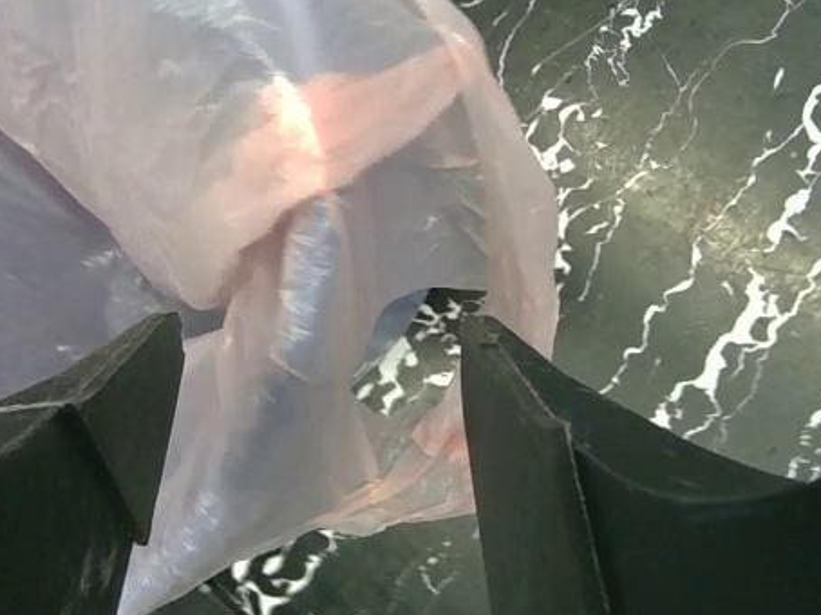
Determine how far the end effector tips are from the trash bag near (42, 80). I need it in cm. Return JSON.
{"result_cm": 11.8}
